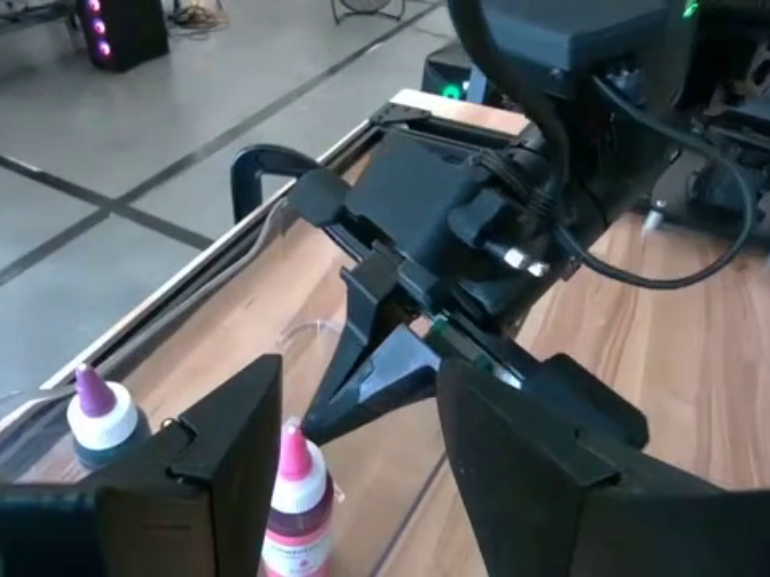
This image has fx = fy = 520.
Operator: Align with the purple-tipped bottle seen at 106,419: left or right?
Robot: Left, that's it.
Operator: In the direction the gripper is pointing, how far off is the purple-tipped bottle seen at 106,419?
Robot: 0.094 meters along the approach axis.
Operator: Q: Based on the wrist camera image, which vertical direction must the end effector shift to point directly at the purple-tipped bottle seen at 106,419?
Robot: Camera frame says down.
